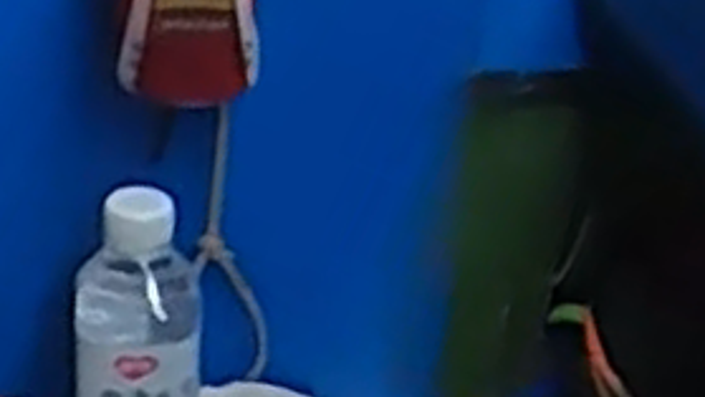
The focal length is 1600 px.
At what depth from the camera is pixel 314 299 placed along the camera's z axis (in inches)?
37.33

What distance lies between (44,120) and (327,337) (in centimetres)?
22.0

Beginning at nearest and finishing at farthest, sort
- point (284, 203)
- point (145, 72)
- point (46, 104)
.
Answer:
1. point (145, 72)
2. point (46, 104)
3. point (284, 203)

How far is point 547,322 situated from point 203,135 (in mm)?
264

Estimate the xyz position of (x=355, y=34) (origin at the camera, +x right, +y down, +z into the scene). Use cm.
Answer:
(0.2, -8.8, 86.1)

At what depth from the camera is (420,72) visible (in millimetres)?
866

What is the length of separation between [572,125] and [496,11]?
0.09 meters

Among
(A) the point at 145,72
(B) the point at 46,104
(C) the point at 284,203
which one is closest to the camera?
(A) the point at 145,72

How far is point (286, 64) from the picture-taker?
88.3 centimetres

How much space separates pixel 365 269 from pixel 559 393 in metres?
0.17

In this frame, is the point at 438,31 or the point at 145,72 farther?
the point at 438,31

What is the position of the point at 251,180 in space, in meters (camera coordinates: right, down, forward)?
(-0.058, -0.010, 0.924)

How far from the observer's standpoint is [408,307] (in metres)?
0.94

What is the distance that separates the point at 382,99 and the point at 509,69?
73 mm

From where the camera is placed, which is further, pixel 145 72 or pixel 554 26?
pixel 554 26

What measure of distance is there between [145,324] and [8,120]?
0.477 ft

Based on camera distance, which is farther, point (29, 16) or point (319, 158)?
point (319, 158)

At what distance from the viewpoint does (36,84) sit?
2.733ft

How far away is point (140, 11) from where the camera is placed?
73.6 cm

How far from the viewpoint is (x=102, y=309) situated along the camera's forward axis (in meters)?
0.77

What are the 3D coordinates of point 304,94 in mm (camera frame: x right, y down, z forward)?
(-26, -57, 891)

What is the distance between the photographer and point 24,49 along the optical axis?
0.82m

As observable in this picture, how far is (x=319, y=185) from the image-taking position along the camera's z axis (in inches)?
36.17
